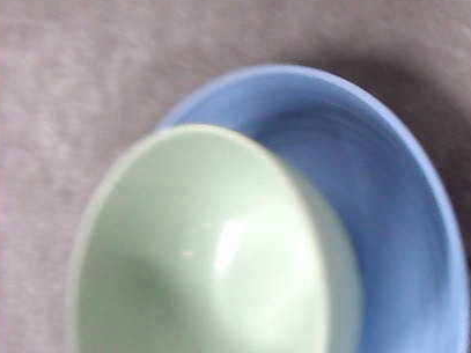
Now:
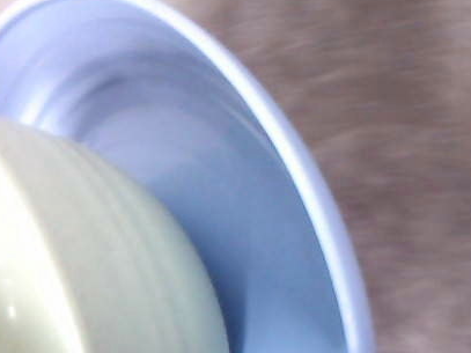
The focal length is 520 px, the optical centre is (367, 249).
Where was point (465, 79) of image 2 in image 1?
[460, 41]
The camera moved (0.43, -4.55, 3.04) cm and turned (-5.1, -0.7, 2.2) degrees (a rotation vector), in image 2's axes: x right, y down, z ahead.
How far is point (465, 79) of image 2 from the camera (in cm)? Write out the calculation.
In image 1: (460, 41)
Lens distortion: small
With the camera's turn undone = (460, 41) rotated by (5.1, 0.7, -2.2) degrees = (461, -19)
Disparity in y = -19 - 79 = -98 px
Pixels from centre = -19 - 249 = -268 px
Depth = (focal length * move down - pixels from centre * move ahead) / disparity = (520 * (-4.55) - (-268) * 3.04) / (-98) = (-2366 - (-814.72)) / (-98) = -1551.28 / (-98) = 15.8 cm
